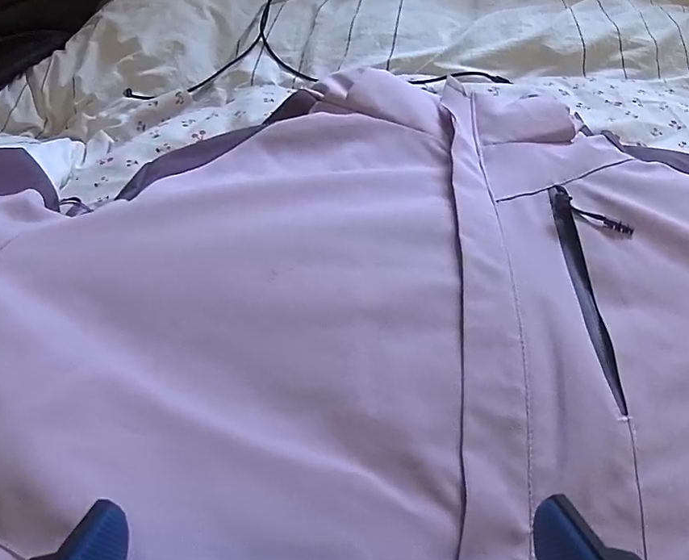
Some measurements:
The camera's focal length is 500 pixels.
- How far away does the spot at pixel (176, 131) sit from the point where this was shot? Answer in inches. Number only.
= 18.4
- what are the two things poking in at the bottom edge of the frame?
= The gripper's blue fingertips
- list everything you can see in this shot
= A light purple jacket with a dark zip pocket, patterned bedding, a black cable, and two blue gripper tips.
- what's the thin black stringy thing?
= A cable or cord
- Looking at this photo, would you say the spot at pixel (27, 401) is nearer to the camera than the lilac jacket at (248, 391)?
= Yes
